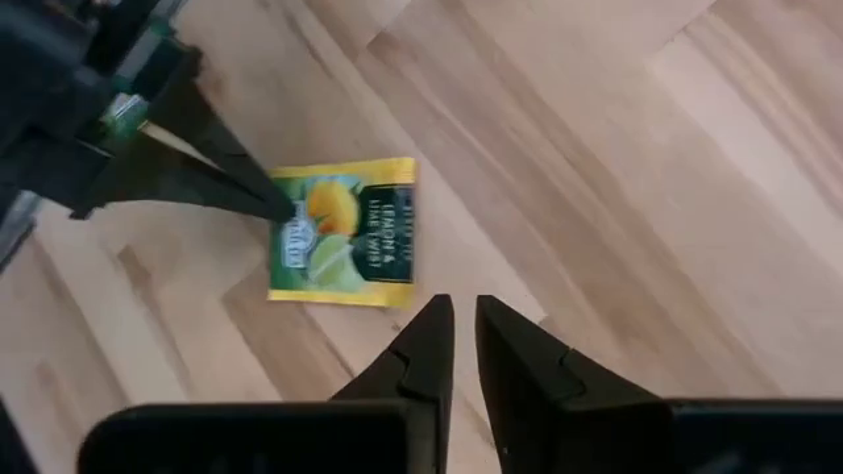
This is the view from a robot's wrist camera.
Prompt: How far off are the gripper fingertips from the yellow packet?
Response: 0.103 m

